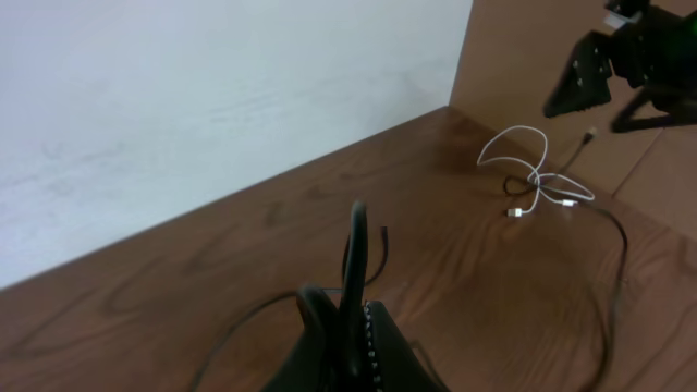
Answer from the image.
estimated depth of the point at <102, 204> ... 472 mm
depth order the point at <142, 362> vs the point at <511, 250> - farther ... The point at <511, 250>
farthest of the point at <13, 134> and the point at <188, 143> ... The point at <188, 143>
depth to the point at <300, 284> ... 485 mm
